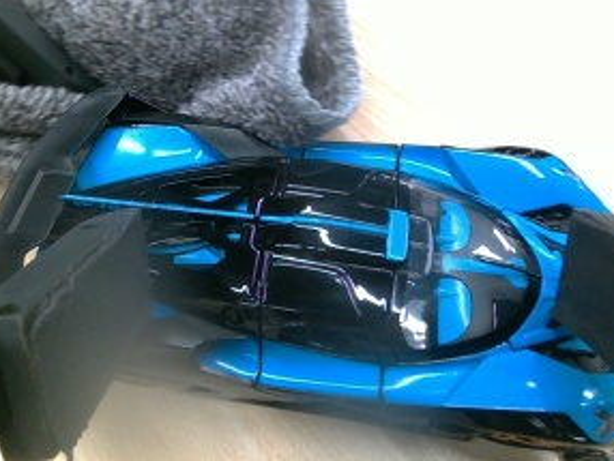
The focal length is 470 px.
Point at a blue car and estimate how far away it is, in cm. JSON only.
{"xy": [357, 260], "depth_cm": 9.4}
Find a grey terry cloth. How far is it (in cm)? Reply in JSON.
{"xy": [209, 28], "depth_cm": 11.9}
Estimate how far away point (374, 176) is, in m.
0.107
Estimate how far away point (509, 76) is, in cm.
16.3
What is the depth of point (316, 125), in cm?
12.0
